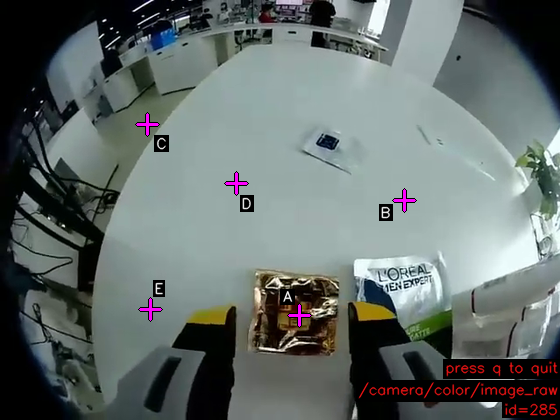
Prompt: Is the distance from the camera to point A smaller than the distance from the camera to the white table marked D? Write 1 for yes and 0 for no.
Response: 1

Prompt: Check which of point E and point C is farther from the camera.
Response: Point C.

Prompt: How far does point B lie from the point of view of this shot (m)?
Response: ~0.171 m.

